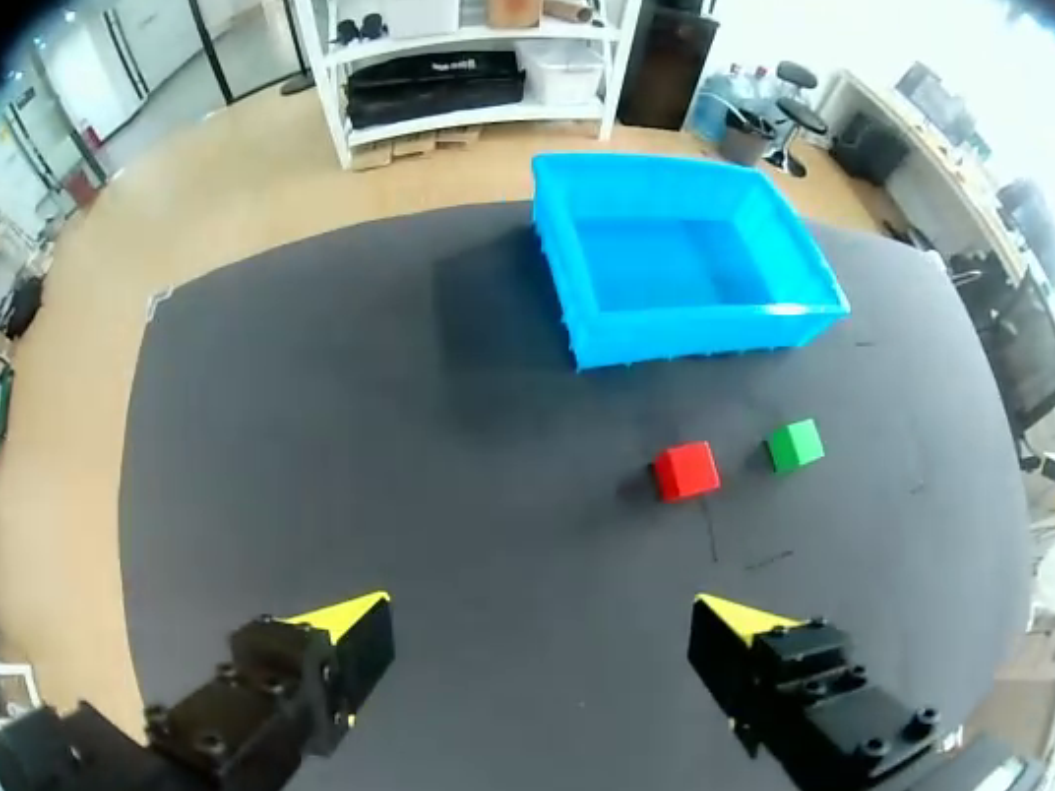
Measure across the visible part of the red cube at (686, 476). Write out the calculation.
Real span ≈ 3.3 cm
Opposite edges: (679, 445), (692, 497)
Apparent span = sqrt((692 - 679)^2 + (497 - 445)^2) = 54 px
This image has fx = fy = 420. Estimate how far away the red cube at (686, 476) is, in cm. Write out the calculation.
Distance = focal length * real span / apparent span = 420 * 3.3 / 54 = 25.7 cm
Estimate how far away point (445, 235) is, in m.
0.318
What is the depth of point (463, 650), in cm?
23.1
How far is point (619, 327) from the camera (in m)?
0.229
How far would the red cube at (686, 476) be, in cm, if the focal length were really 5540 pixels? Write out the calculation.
Distance = focal length * real span / apparent span = 5540 * 3.3 / 54 = 338.6 cm
